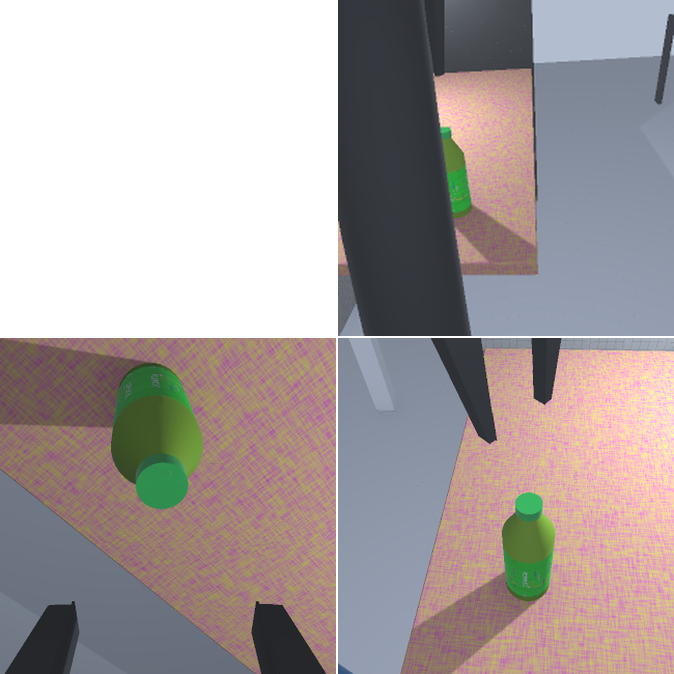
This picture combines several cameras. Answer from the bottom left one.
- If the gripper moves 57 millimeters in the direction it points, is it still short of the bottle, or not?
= Yes
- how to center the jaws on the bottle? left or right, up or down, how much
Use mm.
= left 6, up 9
